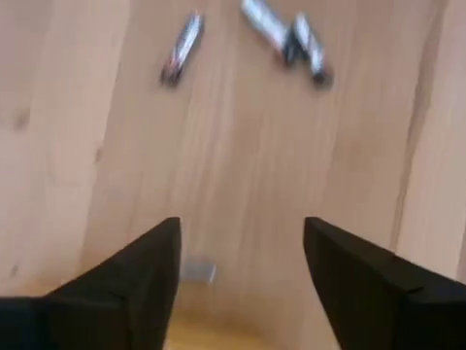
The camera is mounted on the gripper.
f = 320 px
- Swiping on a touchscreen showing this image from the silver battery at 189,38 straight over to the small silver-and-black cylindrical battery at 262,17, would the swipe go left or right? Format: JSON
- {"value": "right"}
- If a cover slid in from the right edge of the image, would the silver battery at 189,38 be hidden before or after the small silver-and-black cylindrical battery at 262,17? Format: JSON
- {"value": "after"}
